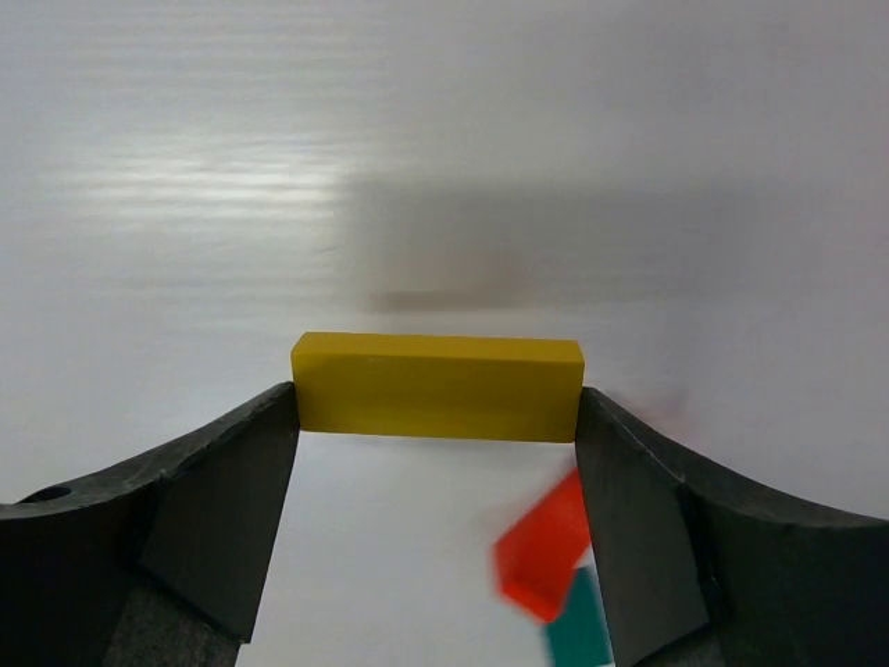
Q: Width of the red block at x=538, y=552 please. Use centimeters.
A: 2.7 centimeters.
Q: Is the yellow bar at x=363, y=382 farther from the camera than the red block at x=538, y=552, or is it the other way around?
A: The red block.
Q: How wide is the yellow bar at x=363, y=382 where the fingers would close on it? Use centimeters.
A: 2.7 centimeters.
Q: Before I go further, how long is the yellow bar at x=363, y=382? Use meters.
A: 0.073 meters.
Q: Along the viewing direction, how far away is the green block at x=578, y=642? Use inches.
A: 8.4 inches.
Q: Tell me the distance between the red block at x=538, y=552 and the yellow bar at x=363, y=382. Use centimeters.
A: 10.3 centimeters.
